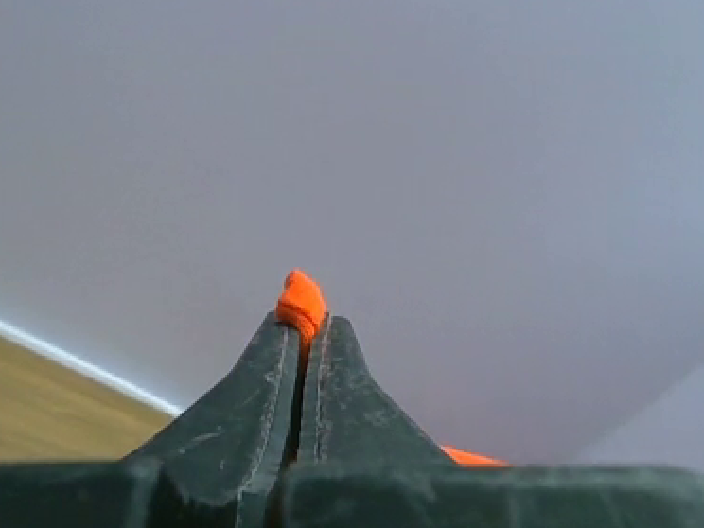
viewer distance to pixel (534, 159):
807 millimeters.
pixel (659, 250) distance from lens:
912 millimeters.
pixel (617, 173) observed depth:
831 millimeters.
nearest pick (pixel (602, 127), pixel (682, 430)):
Pixel (602, 127).
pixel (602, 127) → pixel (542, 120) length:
70 millimeters.
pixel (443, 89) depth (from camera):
741 millimeters.
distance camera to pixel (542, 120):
776 millimeters.
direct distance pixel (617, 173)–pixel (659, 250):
143 millimeters.
